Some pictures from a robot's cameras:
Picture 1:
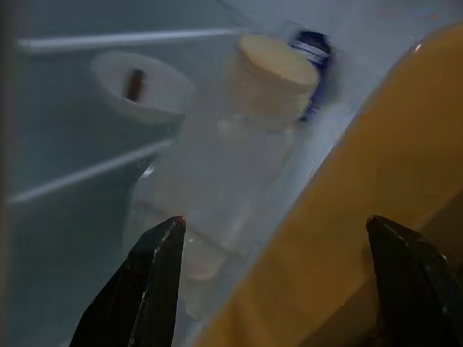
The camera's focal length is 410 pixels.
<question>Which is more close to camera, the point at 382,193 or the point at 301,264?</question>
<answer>The point at 382,193.</answer>
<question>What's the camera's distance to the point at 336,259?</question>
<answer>~118mm.</answer>
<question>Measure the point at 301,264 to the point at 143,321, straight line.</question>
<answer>~61mm.</answer>
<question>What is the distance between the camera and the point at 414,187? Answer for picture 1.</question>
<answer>~101mm.</answer>
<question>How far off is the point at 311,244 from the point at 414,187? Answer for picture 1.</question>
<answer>~38mm.</answer>
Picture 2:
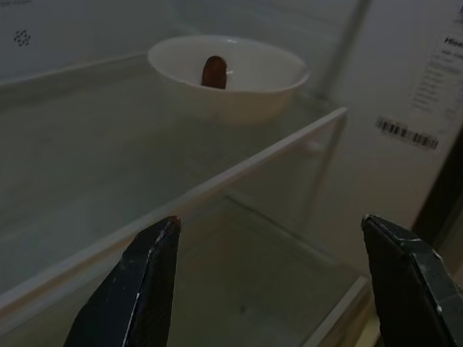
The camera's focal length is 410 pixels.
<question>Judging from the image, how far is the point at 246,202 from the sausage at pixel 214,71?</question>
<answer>~232mm.</answer>
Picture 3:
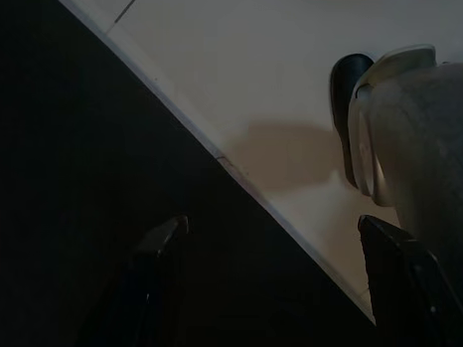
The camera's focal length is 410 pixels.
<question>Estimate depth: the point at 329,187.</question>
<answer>~610mm.</answer>
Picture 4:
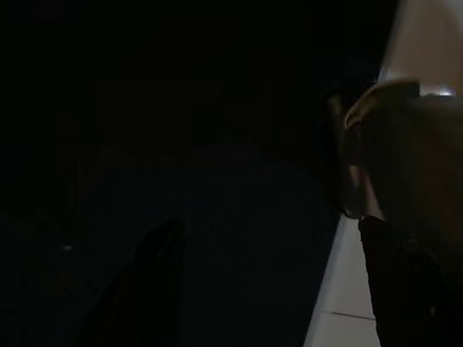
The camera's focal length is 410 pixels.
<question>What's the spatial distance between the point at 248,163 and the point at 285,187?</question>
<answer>~66mm.</answer>
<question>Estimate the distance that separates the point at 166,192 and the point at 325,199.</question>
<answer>~242mm.</answer>
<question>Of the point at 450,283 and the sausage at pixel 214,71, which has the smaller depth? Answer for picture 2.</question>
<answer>The point at 450,283.</answer>
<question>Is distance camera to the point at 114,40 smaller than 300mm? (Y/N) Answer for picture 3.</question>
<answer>N.</answer>
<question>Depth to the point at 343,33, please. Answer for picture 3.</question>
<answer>~568mm.</answer>
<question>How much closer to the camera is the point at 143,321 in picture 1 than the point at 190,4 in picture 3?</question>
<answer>511mm.</answer>
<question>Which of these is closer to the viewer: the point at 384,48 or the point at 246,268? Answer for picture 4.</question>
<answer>The point at 384,48.</answer>
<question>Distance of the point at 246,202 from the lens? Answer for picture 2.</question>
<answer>~580mm.</answer>
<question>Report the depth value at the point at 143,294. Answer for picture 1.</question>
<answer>~89mm.</answer>
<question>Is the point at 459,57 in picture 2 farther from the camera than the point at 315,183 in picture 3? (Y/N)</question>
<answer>N.</answer>
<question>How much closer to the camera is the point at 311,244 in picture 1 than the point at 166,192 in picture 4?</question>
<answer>496mm.</answer>
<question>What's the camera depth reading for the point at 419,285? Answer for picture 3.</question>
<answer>~72mm.</answer>
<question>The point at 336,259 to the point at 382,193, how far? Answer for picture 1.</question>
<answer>~25mm.</answer>
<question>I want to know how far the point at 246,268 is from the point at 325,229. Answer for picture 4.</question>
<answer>~140mm.</answer>
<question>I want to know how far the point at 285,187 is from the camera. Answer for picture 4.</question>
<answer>~606mm.</answer>
